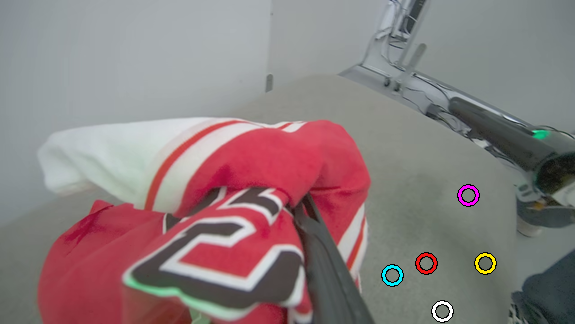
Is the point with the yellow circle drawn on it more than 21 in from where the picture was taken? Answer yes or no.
no
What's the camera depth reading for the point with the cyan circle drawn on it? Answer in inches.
9.3
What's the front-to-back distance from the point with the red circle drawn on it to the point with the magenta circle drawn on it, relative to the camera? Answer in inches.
3.4
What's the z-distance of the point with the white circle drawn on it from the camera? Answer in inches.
8.8
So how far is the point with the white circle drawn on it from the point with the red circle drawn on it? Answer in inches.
1.9
